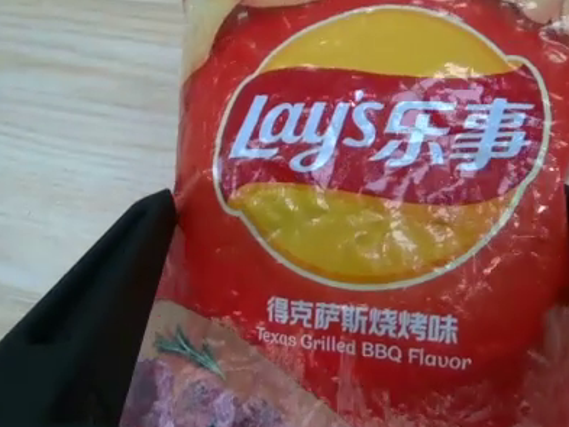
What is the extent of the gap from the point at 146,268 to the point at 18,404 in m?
0.038

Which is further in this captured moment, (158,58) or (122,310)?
(158,58)

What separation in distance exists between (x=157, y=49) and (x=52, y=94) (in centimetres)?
5.4

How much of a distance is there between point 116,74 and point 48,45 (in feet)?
0.150

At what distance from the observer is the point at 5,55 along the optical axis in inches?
9.95

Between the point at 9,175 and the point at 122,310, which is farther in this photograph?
the point at 9,175

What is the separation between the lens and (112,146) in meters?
0.218

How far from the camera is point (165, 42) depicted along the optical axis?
0.234 metres

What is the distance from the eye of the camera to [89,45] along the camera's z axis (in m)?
0.243

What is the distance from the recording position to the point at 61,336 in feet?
0.269

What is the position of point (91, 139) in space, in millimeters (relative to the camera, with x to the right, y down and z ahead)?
(-86, -33, 222)

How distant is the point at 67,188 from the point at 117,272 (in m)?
0.139

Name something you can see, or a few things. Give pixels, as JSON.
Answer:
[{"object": "chips bag", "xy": [372, 252]}]

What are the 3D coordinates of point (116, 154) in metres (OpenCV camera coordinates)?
(-0.073, -0.026, 0.216)

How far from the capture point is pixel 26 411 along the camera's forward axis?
68mm

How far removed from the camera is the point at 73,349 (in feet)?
0.254

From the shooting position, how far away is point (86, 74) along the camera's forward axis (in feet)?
0.777
